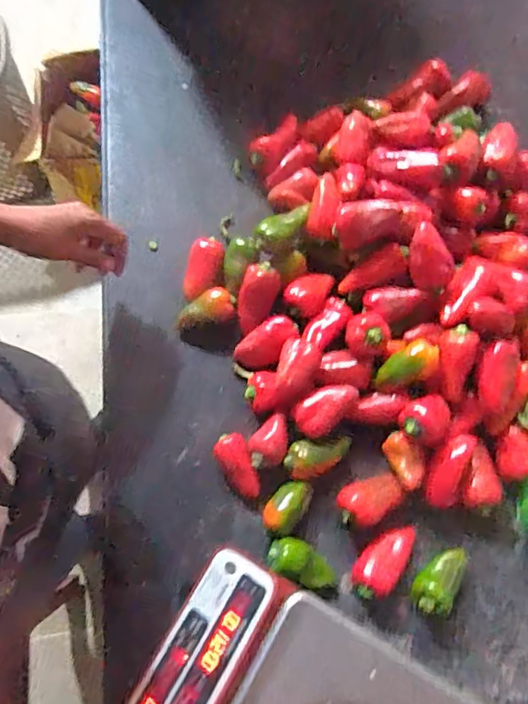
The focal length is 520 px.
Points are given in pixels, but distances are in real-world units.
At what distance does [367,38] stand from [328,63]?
87 mm

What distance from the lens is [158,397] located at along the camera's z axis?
2.081 feet

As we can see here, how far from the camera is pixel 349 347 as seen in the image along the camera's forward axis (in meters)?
0.615

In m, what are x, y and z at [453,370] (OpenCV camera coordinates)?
(0.213, 0.021, 0.583)

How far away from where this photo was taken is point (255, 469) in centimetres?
57.9

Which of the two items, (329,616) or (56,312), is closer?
(329,616)

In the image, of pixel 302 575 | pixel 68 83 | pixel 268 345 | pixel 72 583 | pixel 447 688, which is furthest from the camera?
pixel 68 83

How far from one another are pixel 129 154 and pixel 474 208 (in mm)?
466

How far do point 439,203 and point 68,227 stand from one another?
1.458 ft

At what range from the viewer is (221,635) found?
492 mm

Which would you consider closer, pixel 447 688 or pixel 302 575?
pixel 447 688

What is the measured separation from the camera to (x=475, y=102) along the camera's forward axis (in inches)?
28.31

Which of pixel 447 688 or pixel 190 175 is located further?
pixel 190 175

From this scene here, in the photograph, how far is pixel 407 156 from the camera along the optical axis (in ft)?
2.066

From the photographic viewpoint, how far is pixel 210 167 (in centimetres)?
72.5

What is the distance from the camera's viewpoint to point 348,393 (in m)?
0.582

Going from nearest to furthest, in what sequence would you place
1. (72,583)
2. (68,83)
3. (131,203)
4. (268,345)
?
(268,345)
(131,203)
(72,583)
(68,83)

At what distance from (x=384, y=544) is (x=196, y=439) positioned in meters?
0.243

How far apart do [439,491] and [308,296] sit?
0.885ft

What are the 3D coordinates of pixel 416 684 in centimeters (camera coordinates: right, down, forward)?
(13.4, 29.2, 45.3)

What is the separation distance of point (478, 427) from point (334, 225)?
11.33 inches

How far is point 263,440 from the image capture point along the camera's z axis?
580 mm

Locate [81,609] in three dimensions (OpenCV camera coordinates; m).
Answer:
(-0.437, 0.616, 1.231)
